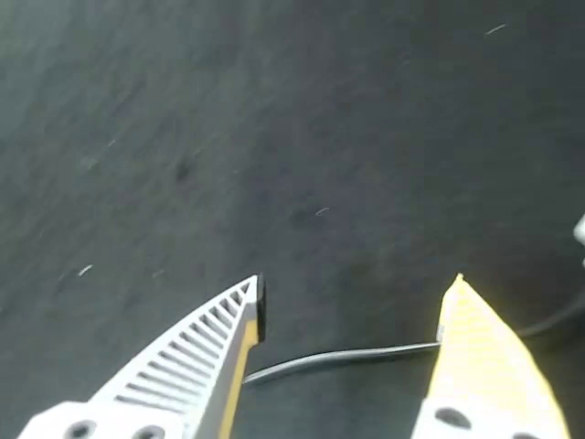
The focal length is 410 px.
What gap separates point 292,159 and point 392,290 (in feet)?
0.23

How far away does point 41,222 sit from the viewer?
8.05 inches

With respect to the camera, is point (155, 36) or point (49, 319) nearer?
point (49, 319)

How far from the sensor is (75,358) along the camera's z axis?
18.3 cm

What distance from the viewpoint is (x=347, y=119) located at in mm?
184

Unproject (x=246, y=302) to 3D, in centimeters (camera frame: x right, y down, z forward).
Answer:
(-0.9, 2.4, 11.1)

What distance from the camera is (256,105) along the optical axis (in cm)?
19.5

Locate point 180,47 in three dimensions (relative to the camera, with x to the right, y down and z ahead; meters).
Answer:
(-0.052, -0.085, 0.214)

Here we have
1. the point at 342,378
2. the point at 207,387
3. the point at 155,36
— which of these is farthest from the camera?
the point at 155,36

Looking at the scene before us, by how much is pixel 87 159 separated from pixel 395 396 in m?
0.18

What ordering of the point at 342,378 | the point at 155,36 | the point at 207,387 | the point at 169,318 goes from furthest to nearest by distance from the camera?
the point at 155,36 → the point at 169,318 → the point at 342,378 → the point at 207,387

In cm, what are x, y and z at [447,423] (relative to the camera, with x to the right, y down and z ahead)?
(2.9, 3.6, 7.2)

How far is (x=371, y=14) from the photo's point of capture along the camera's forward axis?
0.20 m

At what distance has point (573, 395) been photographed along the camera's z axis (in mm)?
140

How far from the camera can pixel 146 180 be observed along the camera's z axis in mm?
198

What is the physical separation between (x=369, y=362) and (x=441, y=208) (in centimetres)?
6.6

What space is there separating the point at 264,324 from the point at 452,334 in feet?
0.16

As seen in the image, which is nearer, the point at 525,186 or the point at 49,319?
the point at 525,186

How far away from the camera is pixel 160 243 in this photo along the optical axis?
0.616 feet

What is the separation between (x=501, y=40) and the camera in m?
0.18

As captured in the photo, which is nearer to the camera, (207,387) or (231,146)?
(207,387)

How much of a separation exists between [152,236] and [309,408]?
0.10 m

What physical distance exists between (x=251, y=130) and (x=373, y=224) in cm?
7.1
